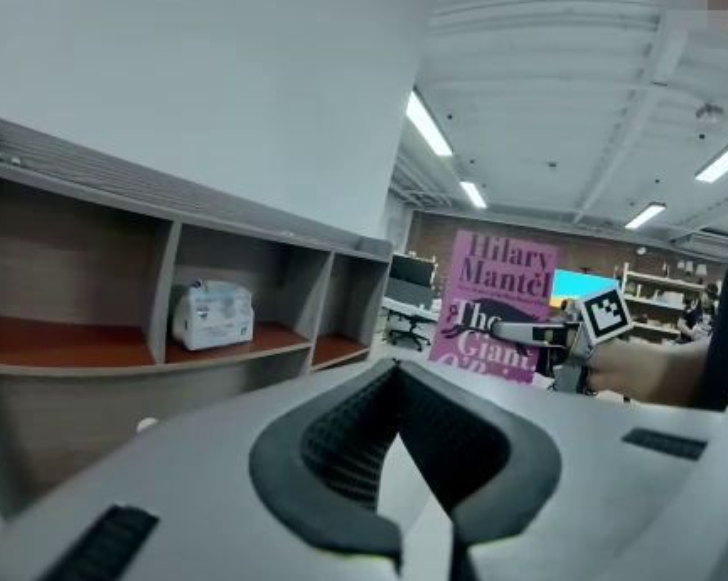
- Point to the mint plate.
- I can't tell, because I don't see any mint plate.
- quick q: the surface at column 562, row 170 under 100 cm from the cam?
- no
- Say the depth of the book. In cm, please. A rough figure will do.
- about 35 cm
